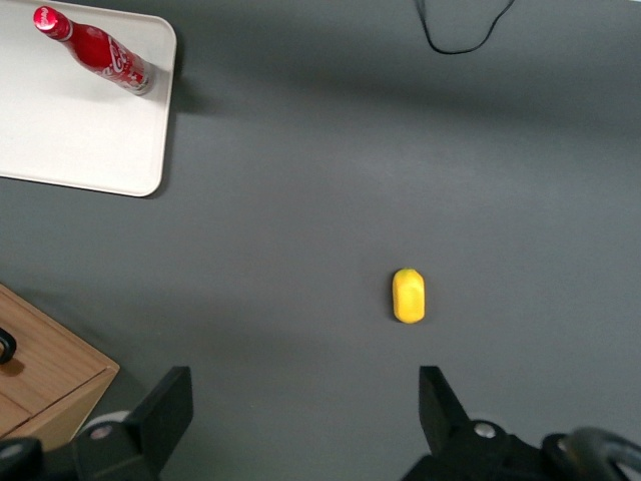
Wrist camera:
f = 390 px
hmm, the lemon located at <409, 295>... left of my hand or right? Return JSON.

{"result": "right"}

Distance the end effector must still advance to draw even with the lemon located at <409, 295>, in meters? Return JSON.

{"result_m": 0.391}

